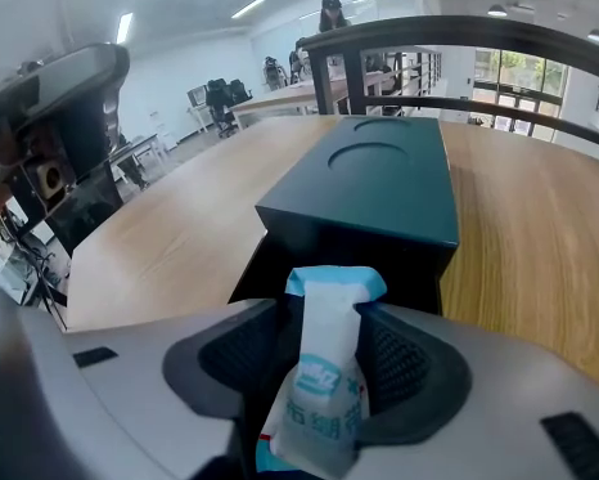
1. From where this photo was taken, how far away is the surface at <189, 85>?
about 436.8 cm
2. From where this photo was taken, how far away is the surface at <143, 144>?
about 202.7 cm
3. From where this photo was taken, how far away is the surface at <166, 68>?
about 372.1 cm
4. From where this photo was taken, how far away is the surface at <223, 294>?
about 19.8 cm
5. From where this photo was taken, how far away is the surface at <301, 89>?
about 117.5 cm
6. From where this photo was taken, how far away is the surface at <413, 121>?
about 21.7 cm
